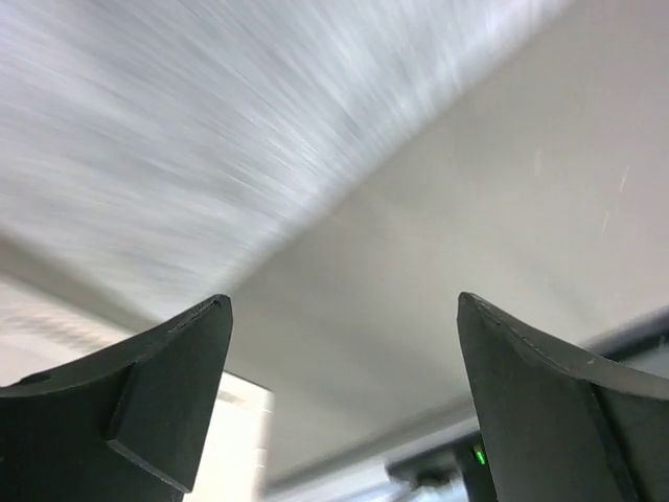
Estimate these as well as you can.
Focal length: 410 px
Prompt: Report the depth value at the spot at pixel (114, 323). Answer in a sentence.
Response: The camera is 23.4 centimeters from the spot at pixel (114, 323).

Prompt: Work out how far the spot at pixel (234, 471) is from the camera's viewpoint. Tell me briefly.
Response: Roughly 23.7 centimeters from the viewpoint.

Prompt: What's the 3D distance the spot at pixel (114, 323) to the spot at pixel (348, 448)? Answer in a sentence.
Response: They're about 23.1 centimeters apart.

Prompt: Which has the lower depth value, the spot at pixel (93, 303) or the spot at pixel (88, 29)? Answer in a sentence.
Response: The nearer one is the spot at pixel (88, 29).

